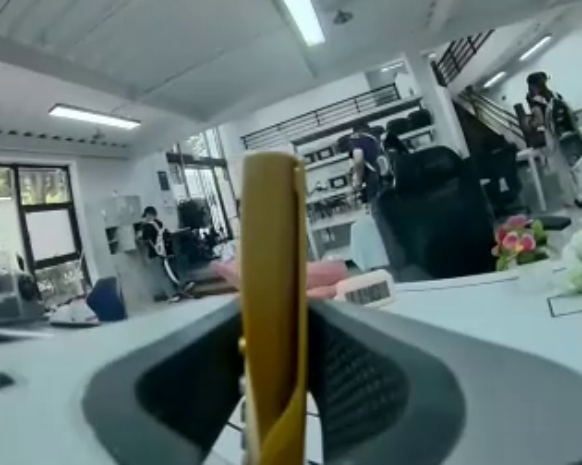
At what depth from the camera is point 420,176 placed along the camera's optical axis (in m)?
1.20

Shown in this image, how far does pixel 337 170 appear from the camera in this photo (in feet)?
11.80

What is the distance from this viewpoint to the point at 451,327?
0.49 metres

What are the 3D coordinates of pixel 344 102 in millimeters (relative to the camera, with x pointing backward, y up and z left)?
(-3658, 1841, -787)

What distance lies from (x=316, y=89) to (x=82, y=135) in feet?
12.11

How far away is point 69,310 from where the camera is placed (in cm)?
326.1

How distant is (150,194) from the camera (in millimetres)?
4323

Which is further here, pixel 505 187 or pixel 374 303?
pixel 505 187

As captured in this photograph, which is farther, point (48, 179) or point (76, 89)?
point (48, 179)

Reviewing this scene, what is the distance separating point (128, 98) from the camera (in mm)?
2717

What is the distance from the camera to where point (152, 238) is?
4.18 m

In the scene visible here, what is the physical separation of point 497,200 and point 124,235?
16.897 feet

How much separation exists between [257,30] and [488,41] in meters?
4.20

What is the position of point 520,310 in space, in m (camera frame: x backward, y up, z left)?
(-0.435, -0.161, -0.408)

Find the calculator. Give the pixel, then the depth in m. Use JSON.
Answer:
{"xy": [274, 360], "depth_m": 0.083}

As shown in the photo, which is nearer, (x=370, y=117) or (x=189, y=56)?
(x=189, y=56)

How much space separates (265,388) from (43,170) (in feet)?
16.23

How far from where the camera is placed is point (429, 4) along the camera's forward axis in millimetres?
2473
